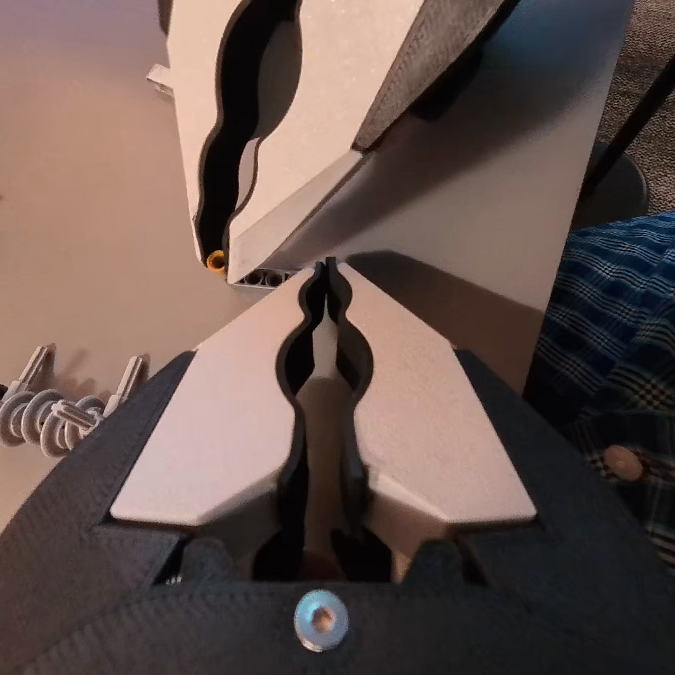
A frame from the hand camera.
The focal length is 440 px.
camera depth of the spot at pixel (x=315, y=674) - 4.7 centimeters.
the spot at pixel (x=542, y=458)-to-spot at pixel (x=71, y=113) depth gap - 12.0 centimeters.
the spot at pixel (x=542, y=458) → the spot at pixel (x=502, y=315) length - 8.2 centimeters.
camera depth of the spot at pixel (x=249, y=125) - 12.3 centimeters.
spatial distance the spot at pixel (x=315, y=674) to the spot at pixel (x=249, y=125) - 12.5 centimeters.
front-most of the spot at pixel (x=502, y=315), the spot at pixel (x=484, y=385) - The spot at pixel (x=484, y=385).
